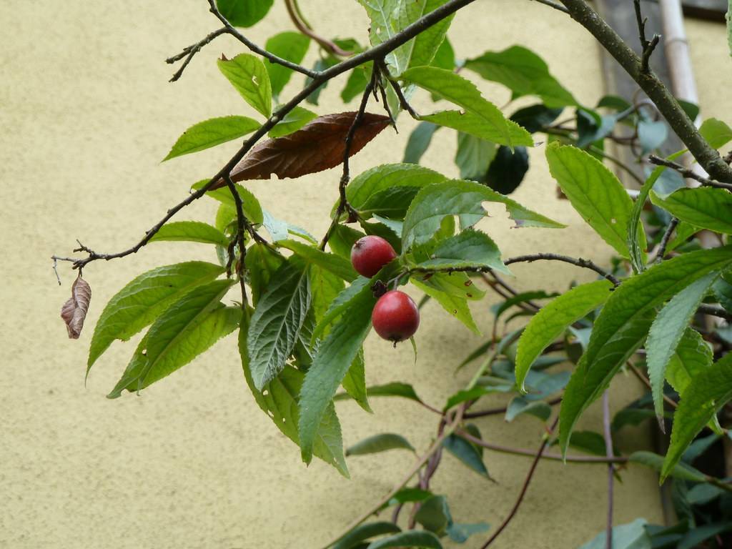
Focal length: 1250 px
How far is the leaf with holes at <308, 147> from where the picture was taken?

22.1 in

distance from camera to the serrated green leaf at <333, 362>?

19.5 in

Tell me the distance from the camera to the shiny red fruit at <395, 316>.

19.8 in

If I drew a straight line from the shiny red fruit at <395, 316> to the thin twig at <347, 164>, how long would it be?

3.6 in

